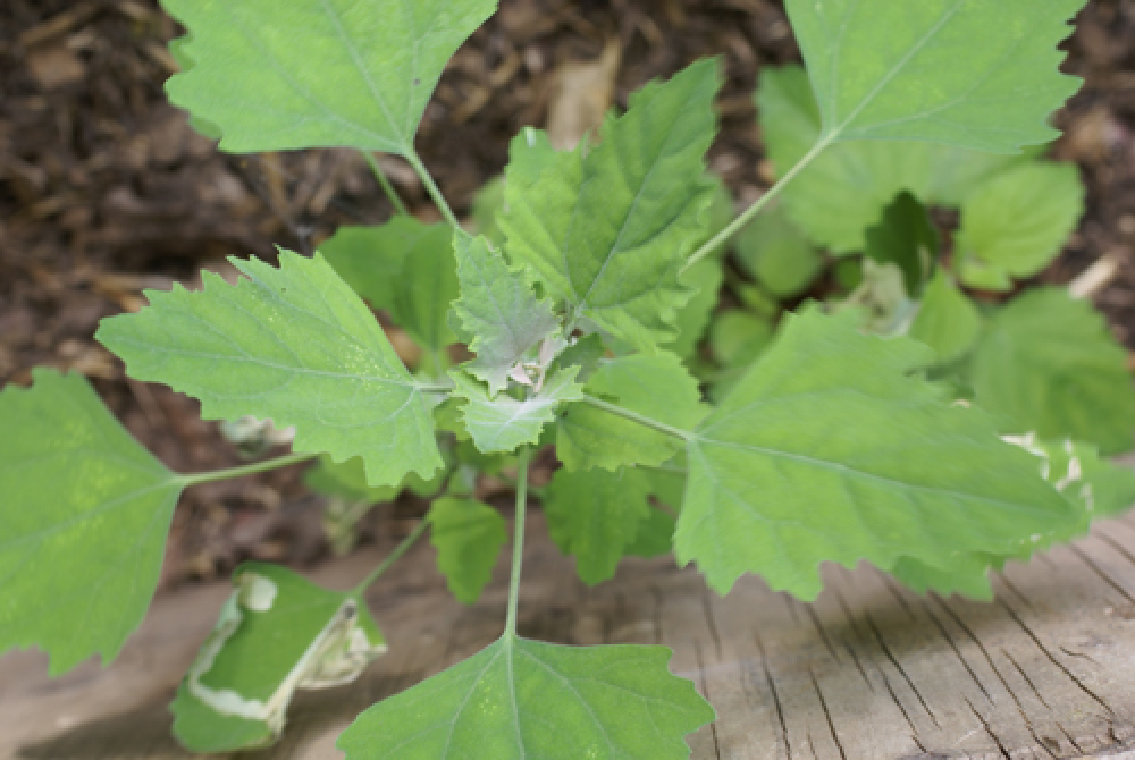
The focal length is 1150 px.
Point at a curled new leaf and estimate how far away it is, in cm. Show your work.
Location: (618, 209)
Edge pixels: (570, 316), (693, 64)
Span in pixels = √((693 - 570)² + (316 - 64)²) = 280 px
Real span ≈ 5.0 cm
Distance from the camera = focal length × real span / span in pixels = 1150 × 5.0 / 280 = 20.5 cm
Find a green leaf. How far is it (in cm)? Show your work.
Location: (852, 466)
Edge pixels: (688, 466), (1065, 502)
Span in pixels = √((1065 - 688)² + (502 - 466)²) = 379 px
Real span ≈ 6.3 cm
Distance from the camera = focal length × real span / span in pixels = 1150 × 6.3 / 379 = 19.1 cm
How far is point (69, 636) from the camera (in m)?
0.234
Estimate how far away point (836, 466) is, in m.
0.192
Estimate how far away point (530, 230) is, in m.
0.212
